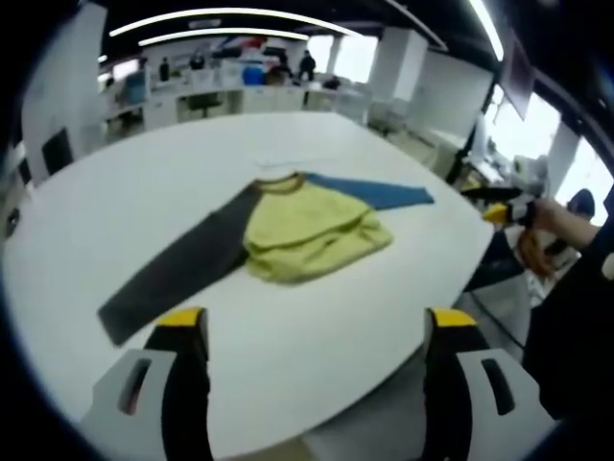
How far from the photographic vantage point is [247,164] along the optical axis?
56.0 cm

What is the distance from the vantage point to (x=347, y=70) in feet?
14.31

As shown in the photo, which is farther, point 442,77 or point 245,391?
point 442,77

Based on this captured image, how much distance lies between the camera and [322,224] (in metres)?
0.42

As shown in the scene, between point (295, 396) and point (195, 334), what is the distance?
21.2cm

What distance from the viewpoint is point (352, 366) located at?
0.24m

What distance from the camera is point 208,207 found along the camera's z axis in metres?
0.41

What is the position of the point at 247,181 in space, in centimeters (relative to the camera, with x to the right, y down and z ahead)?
(-17.3, -11.5, 50.2)

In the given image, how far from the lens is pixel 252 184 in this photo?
0.47 m

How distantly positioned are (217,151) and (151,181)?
0.818 feet

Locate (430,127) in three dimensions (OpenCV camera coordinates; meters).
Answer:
(2.747, -2.331, 3.892)

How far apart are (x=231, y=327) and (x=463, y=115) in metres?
5.07

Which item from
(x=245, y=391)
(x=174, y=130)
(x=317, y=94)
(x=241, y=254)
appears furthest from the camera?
(x=317, y=94)

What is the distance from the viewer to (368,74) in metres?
3.79

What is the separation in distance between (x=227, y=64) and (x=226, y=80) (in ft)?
0.65

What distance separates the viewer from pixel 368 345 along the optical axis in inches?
10.48

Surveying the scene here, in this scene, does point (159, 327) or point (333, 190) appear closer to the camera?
point (159, 327)
